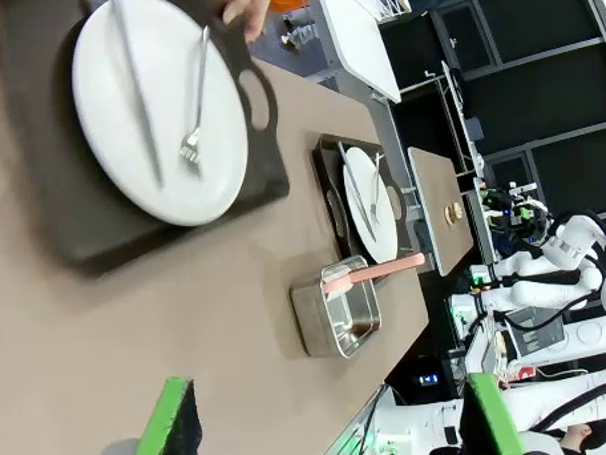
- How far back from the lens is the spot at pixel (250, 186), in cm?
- I'd estimate 63.1 cm.
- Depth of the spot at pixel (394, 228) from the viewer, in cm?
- It's about 107.5 cm away.
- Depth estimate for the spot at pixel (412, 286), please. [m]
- It's roughly 1.164 m from the lens.
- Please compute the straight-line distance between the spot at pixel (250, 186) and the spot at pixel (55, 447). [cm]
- I'd say 41.2 cm.
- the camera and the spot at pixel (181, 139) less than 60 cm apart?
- yep
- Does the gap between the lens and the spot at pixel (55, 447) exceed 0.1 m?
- yep
